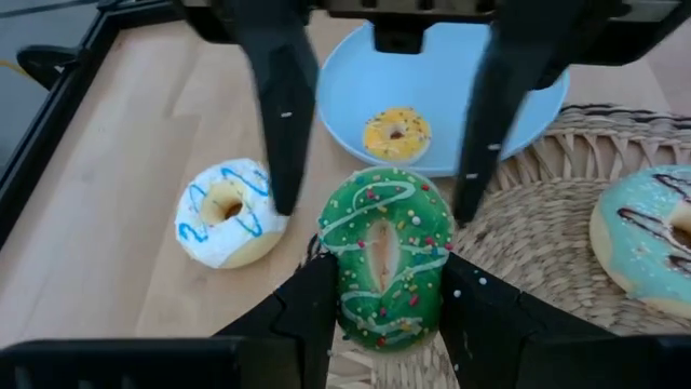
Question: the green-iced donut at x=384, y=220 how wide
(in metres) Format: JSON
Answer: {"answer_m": 0.030}

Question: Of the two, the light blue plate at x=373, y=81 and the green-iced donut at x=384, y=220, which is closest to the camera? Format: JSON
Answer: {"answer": "green-iced donut"}

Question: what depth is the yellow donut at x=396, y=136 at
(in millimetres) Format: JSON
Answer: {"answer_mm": 241}

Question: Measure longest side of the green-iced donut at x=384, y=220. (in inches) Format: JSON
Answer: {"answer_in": 1.9}

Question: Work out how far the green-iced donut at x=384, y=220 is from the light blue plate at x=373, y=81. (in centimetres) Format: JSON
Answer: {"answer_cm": 21.8}

